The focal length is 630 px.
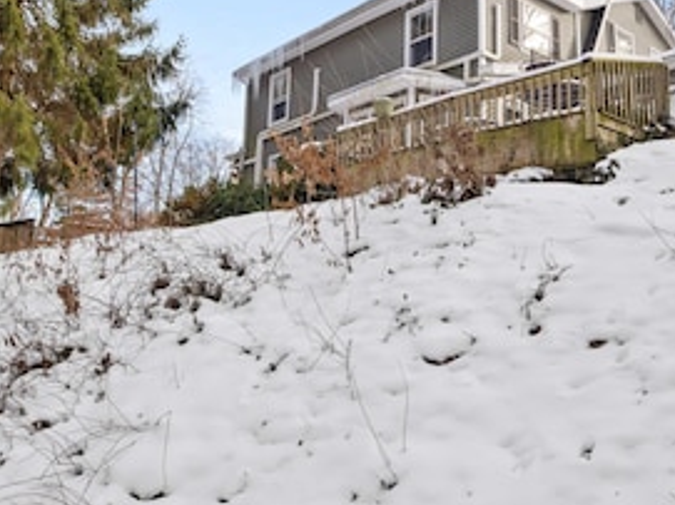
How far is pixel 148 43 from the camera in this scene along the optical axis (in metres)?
13.9

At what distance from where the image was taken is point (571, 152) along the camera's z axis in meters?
6.89

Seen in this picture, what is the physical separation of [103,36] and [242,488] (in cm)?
1250

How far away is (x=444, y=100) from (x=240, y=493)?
6783 mm

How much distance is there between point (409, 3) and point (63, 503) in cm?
1438

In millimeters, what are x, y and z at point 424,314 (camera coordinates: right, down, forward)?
(581, 377, 3915)

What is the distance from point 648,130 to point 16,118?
1032 cm

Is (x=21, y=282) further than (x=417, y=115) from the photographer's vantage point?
No

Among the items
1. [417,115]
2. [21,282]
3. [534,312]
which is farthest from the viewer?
[417,115]

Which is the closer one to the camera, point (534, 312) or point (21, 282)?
point (534, 312)

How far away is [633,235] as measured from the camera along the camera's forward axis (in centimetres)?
417

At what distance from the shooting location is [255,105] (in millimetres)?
19728

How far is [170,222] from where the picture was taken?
993 cm

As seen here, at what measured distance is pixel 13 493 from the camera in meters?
3.27

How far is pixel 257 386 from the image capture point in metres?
3.72

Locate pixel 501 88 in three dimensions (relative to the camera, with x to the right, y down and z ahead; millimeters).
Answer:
(2218, -2173, 7977)

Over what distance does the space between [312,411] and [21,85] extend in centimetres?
1131

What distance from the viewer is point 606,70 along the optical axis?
698cm

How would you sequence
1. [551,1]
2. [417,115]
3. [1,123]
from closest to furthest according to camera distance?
[417,115] < [1,123] < [551,1]

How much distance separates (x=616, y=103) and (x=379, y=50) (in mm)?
9802

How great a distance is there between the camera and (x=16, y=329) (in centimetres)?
543

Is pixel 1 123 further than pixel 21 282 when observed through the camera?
Yes

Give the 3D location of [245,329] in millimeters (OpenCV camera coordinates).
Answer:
(-541, 495, 4414)
